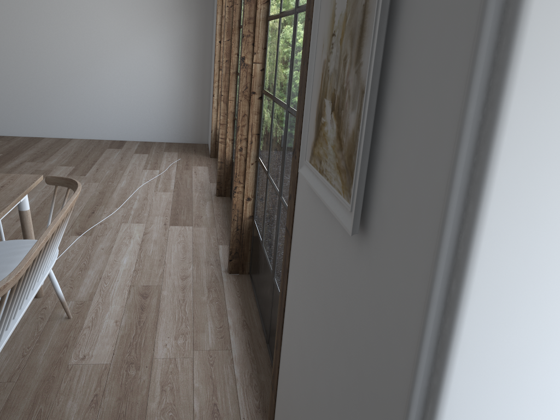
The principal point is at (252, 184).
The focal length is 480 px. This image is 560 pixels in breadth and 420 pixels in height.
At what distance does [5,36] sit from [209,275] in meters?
5.52

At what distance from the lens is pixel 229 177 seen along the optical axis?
5.02 meters

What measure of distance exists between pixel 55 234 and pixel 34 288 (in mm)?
246

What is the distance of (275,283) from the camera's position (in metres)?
2.40

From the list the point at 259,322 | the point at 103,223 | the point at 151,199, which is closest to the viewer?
the point at 259,322

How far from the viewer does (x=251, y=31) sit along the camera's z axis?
2948 millimetres

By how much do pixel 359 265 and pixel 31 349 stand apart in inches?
84.8

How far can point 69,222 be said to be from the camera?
162 inches

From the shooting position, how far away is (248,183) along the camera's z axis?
3203mm

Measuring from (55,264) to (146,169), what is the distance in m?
2.70

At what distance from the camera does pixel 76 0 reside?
686 cm

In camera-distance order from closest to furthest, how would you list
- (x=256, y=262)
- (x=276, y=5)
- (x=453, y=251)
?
(x=453, y=251) < (x=276, y=5) < (x=256, y=262)

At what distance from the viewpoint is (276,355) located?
61.6 inches

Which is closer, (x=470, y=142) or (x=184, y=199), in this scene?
(x=470, y=142)

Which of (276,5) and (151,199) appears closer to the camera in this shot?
(276,5)

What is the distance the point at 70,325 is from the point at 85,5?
5.56 metres

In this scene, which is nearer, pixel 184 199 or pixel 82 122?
pixel 184 199

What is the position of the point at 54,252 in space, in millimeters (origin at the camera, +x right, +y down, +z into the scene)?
(-973, 339, 2381)

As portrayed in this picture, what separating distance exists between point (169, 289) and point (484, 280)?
2742mm

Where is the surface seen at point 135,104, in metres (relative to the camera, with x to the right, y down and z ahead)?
(-1.77, -1.21, 7.36)

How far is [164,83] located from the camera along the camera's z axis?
733 centimetres

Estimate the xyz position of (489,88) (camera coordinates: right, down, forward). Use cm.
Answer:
(25, -10, 51)

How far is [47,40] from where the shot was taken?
696cm
